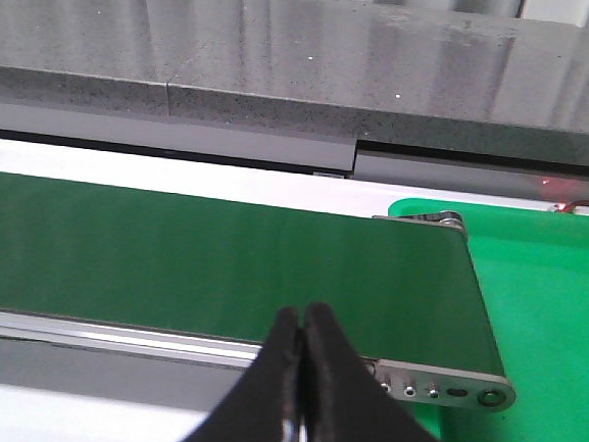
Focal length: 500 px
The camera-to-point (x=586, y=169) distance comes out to 59.3 centimetres.
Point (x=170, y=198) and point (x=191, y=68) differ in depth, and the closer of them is point (x=170, y=198).
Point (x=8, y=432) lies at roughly 32.2 centimetres from the camera.
